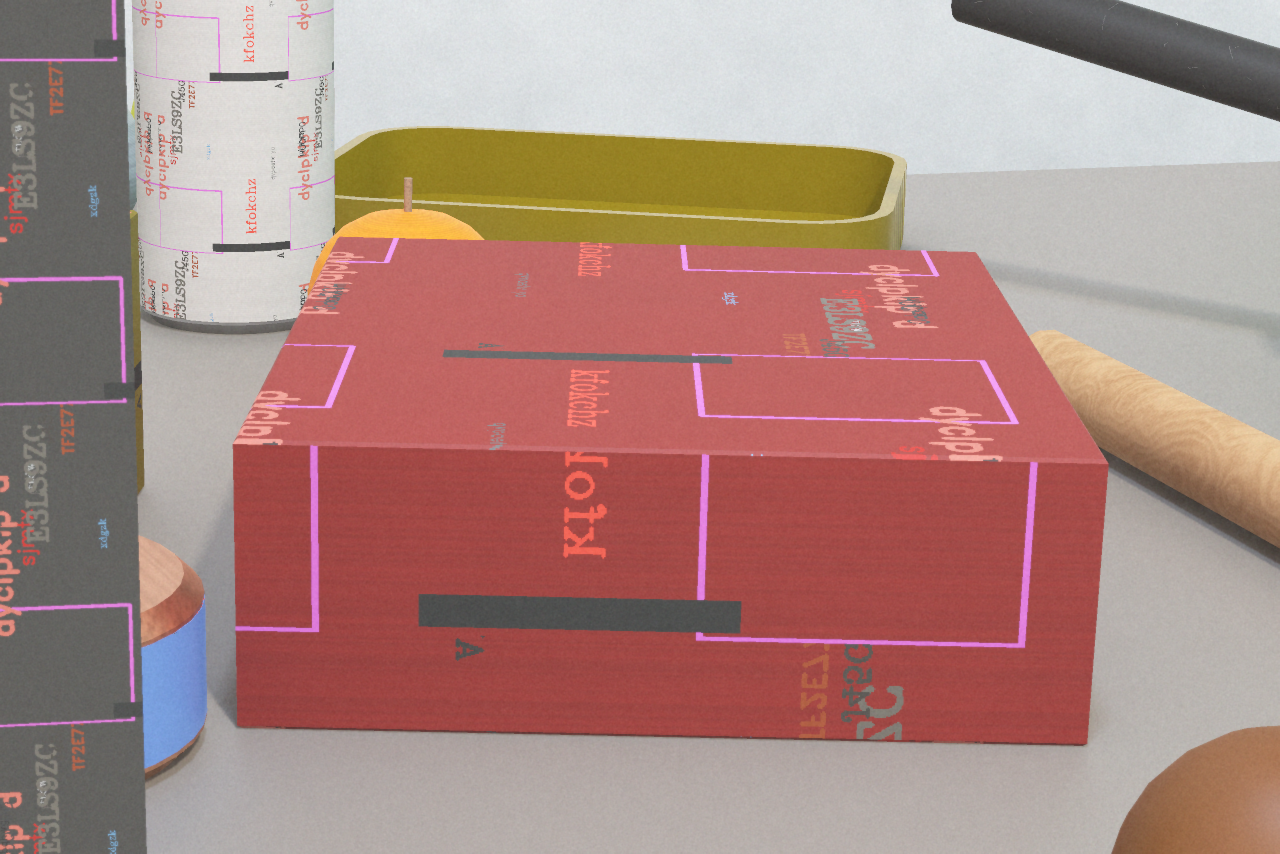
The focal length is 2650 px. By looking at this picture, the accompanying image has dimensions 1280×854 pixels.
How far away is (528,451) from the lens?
53.5 cm

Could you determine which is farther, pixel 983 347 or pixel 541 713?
pixel 983 347

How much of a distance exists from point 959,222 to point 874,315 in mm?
453

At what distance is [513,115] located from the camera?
1261mm

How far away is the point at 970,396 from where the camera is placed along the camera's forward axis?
58.2cm

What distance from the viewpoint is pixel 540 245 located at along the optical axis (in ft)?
2.382

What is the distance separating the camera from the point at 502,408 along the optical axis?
0.563 m

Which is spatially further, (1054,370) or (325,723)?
(1054,370)

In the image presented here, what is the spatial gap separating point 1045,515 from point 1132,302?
1.435 feet

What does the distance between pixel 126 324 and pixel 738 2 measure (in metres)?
0.916

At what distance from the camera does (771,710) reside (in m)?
0.551

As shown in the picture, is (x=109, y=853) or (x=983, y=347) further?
(x=983, y=347)

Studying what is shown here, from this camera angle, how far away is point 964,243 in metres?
1.057

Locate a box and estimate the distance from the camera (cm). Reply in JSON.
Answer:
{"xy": [665, 500], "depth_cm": 53.8}

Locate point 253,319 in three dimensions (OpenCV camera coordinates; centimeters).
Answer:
(-12.8, -3.5, 87.6)

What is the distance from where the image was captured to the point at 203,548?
664 mm

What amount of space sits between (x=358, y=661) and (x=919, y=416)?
0.129 meters

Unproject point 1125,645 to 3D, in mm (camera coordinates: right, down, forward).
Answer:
(112, 51, 614)
